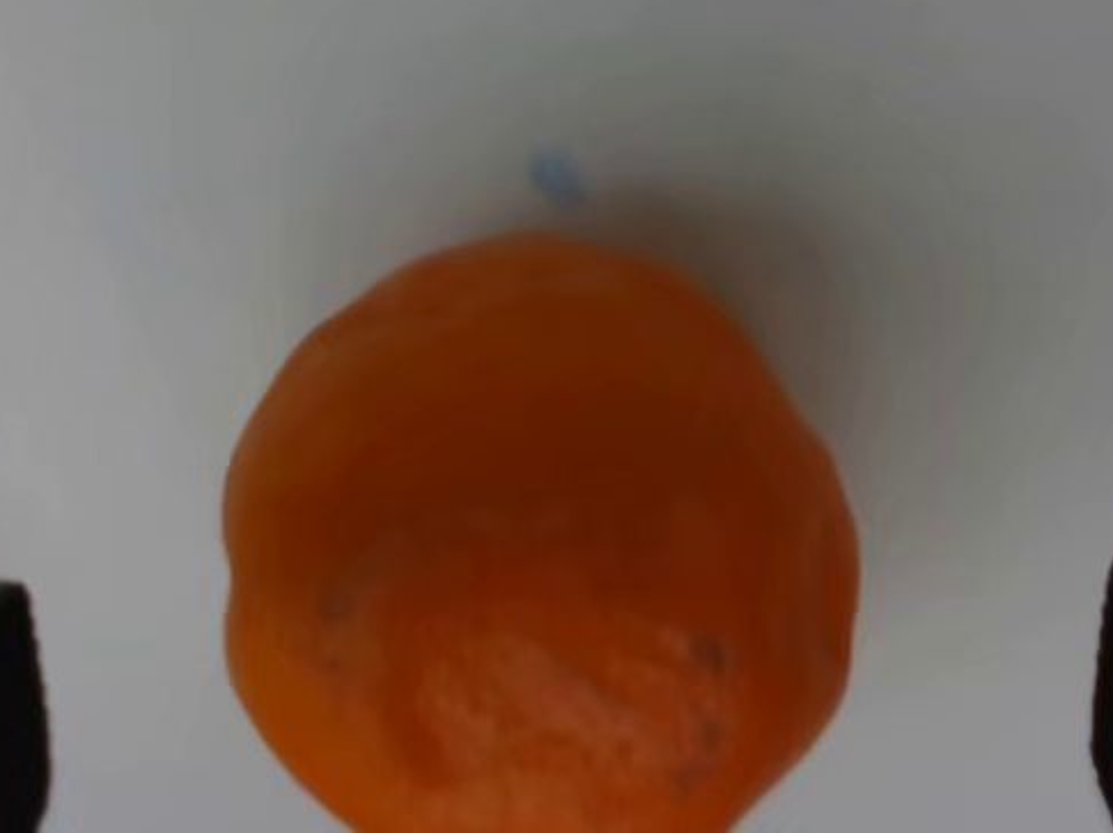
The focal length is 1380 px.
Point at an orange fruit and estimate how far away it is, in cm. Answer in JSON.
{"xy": [535, 510], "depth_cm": 14.3}
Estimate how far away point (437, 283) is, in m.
0.170
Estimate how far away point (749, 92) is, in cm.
18.8
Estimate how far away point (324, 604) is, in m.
0.148
